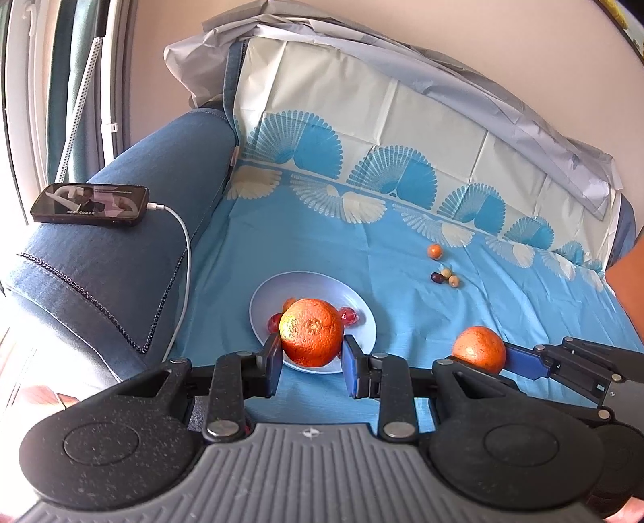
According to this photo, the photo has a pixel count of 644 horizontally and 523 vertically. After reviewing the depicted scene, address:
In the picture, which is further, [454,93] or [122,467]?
[454,93]

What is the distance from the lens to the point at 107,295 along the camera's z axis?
9.98 inches

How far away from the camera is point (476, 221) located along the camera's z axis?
2.866ft

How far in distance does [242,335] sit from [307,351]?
0.30 meters

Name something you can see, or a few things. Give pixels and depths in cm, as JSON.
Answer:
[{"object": "phone", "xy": [91, 204], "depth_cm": 28.8}, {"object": "pale blue plate", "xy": [318, 288], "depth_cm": 51.5}, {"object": "small orange fruit", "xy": [435, 250], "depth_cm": 67.8}]

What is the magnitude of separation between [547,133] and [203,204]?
3.539 feet

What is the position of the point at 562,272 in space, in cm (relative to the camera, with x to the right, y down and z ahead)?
(94.7, 1.5, 84.6)

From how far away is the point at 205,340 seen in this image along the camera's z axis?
1.246 feet

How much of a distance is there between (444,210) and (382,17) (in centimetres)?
64.0

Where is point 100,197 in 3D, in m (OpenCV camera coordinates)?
(-0.270, -0.091, 0.302)

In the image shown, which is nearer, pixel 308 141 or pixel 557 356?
pixel 557 356

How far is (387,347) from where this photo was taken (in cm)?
45.8

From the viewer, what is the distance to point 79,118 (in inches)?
19.37

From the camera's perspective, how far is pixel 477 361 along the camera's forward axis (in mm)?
154

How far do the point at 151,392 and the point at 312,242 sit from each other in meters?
0.56

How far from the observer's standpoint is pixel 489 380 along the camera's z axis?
0.08 m

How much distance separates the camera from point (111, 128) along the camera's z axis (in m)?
0.63

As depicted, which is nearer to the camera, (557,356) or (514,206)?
(557,356)
